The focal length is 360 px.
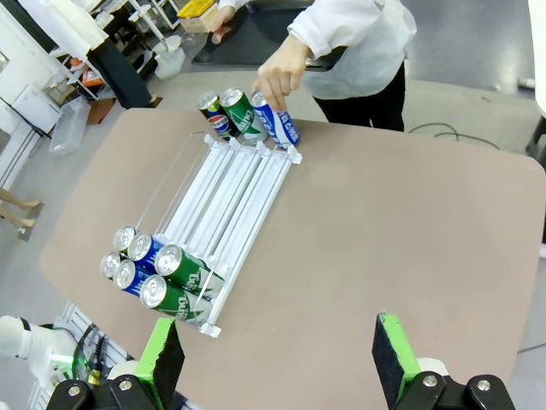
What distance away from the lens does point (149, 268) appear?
0.58m

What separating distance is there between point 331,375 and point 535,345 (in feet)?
3.60

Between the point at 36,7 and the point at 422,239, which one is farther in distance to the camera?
the point at 36,7

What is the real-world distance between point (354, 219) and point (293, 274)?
5.46 inches

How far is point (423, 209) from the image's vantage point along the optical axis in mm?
552

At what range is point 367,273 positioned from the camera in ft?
1.78

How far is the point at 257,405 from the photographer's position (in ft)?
1.66

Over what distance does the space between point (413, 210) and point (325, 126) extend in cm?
26.2

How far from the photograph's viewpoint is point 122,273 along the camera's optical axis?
1.810ft

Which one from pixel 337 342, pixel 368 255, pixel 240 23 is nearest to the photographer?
pixel 337 342

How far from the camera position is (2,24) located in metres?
2.75

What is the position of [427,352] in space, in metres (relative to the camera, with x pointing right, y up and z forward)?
(0.218, -0.209, 0.447)

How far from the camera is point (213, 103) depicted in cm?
72.2

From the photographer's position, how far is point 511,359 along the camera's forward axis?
1.279 feet

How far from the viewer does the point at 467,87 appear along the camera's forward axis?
1.66 metres

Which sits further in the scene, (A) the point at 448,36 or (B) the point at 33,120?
(B) the point at 33,120

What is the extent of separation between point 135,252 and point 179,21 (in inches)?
123.11

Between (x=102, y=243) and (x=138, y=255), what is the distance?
1.153 ft

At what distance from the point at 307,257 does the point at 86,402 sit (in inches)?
20.31

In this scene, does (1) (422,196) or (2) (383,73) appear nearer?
(1) (422,196)

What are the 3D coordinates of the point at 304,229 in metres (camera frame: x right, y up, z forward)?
(0.054, -0.042, 0.626)

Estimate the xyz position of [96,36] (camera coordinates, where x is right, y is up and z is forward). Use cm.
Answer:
(-111.2, 105.0, 188.6)

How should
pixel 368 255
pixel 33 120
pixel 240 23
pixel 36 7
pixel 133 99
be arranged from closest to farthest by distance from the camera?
pixel 368 255 → pixel 240 23 → pixel 36 7 → pixel 133 99 → pixel 33 120
